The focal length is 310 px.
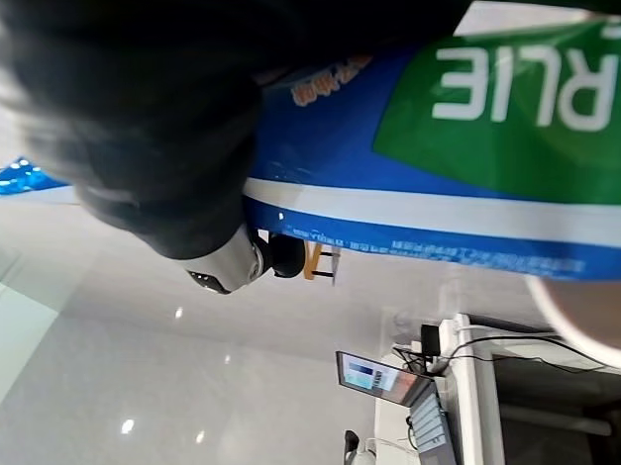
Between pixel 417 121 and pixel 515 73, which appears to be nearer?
pixel 515 73

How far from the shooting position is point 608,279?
70mm

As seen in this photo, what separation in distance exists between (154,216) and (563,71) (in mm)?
95

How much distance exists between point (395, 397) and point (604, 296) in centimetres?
95.1

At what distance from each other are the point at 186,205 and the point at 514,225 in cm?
8.9

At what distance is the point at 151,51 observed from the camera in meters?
0.053

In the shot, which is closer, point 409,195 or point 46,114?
point 46,114

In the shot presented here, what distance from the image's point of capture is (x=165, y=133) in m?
0.060

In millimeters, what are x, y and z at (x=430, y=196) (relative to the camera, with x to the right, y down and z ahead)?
(39, -12, 104)

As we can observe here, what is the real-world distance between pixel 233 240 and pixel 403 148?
0.064m

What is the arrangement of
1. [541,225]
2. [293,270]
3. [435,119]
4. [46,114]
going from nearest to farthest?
1. [46,114]
2. [541,225]
3. [435,119]
4. [293,270]

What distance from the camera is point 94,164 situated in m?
0.063

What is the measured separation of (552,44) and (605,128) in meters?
0.020

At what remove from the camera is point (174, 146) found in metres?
0.063

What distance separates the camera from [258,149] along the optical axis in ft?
0.344

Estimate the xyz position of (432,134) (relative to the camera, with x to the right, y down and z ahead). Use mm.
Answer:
(38, -31, 101)

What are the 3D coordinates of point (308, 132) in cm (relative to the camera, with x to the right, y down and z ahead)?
(-0.1, -3.6, 11.3)

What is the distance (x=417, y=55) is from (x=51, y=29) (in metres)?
0.073

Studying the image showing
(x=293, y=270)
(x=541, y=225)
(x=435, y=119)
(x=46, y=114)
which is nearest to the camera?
(x=46, y=114)

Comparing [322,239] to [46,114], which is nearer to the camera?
[46,114]

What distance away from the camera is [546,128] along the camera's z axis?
71 millimetres

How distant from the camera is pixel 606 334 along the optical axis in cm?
12.9

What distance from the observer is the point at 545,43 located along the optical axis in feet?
0.216
